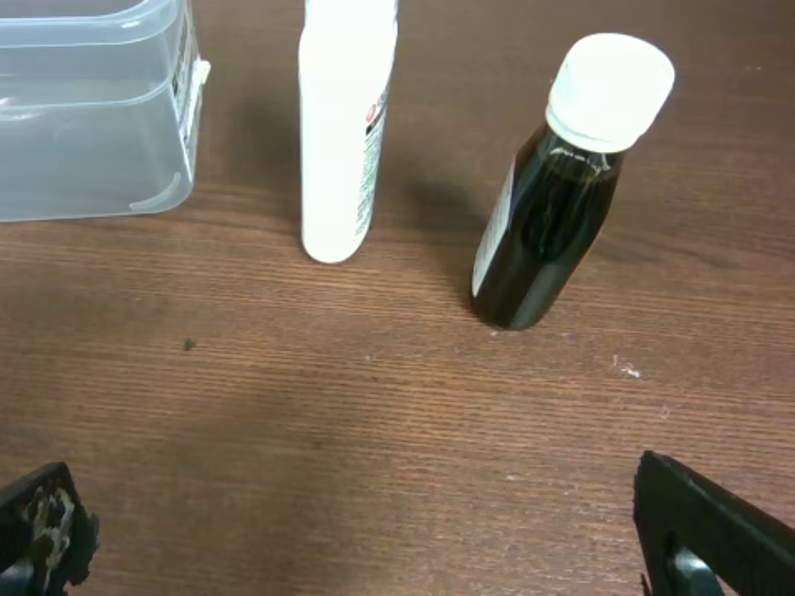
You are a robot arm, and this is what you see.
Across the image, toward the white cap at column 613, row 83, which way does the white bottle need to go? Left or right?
Right.
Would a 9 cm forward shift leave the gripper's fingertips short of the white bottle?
Yes.
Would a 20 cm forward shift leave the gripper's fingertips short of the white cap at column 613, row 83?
No.
